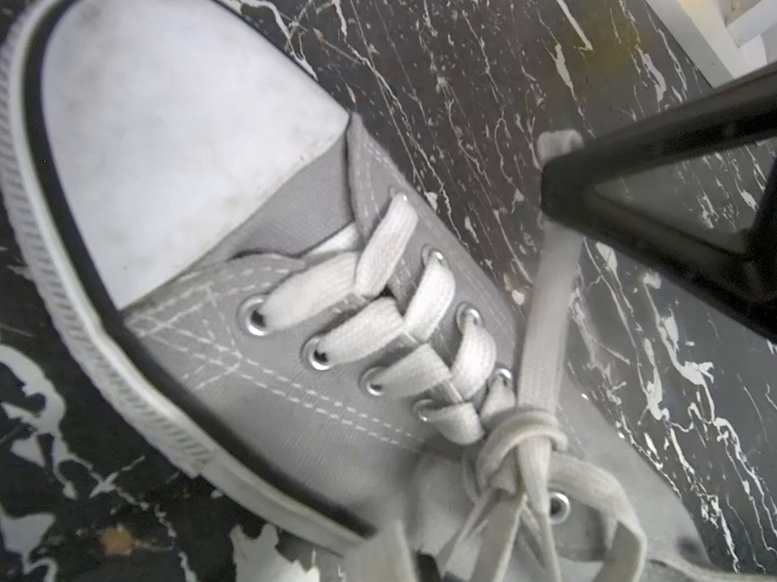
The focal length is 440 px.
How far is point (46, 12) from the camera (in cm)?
8.0
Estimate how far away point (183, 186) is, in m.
0.088
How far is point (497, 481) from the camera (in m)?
0.115
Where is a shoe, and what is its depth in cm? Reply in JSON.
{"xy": [275, 311], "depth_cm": 9.4}
